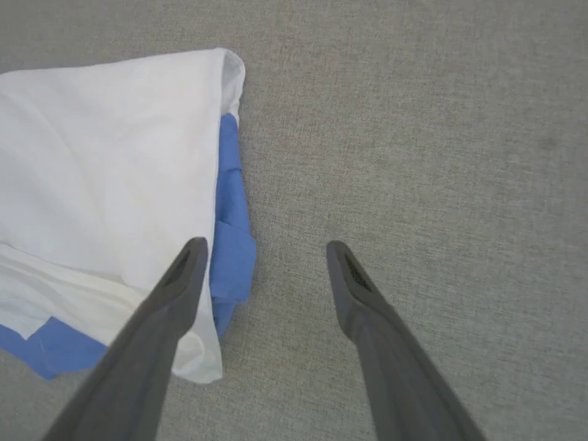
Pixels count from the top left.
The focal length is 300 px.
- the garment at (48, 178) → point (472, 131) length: 23.8 centimeters
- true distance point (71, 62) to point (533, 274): 31.8 centimeters
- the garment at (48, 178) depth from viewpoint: 16.2 centimeters
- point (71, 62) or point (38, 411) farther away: Point (71, 62)
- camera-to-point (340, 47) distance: 18.2 centimeters
